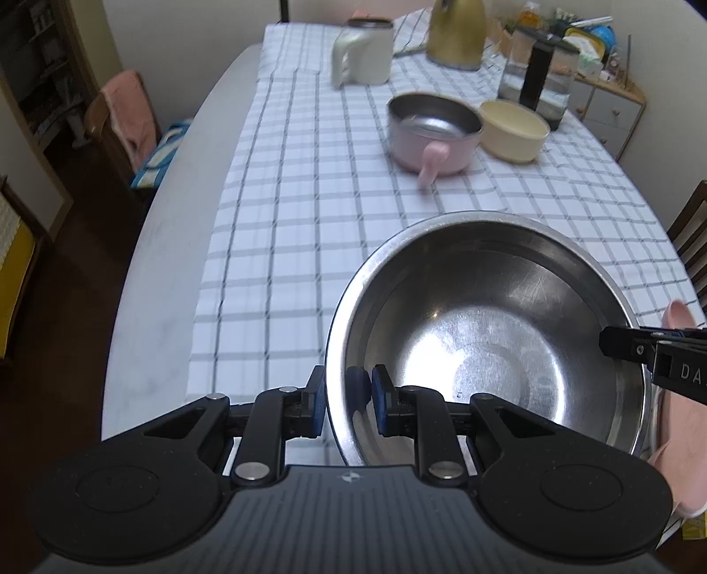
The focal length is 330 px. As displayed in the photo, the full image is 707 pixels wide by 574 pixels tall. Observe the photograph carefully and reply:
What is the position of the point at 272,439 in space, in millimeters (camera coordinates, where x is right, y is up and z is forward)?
(-18, -34, 70)

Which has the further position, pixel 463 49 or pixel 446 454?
pixel 463 49

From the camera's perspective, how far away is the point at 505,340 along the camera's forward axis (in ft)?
0.615

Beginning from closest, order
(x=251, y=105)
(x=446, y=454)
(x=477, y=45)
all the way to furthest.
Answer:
(x=446, y=454), (x=251, y=105), (x=477, y=45)

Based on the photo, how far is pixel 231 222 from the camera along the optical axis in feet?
1.180

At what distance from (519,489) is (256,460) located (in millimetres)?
54

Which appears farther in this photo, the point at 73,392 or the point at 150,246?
the point at 73,392

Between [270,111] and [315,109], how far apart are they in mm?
80

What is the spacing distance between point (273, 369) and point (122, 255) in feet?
4.624

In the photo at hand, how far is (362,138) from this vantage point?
1.454 feet

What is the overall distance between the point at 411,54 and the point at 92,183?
2.093m

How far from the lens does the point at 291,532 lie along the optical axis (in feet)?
0.140

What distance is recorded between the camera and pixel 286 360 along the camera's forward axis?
0.275m

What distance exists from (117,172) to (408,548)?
1.001 m

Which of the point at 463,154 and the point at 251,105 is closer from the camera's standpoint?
the point at 463,154

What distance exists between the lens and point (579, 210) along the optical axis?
37.5cm

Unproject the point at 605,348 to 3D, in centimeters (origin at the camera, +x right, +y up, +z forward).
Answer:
(14.9, -3.2, 14.9)

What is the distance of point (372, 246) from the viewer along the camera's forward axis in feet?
1.110

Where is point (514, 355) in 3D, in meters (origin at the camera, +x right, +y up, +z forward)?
(0.101, -0.038, 0.184)

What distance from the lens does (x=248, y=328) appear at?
29.1 cm

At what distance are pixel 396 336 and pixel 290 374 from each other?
0.408ft

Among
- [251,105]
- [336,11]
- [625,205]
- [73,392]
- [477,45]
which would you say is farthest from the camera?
[73,392]

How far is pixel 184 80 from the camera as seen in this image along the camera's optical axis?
0.881 m
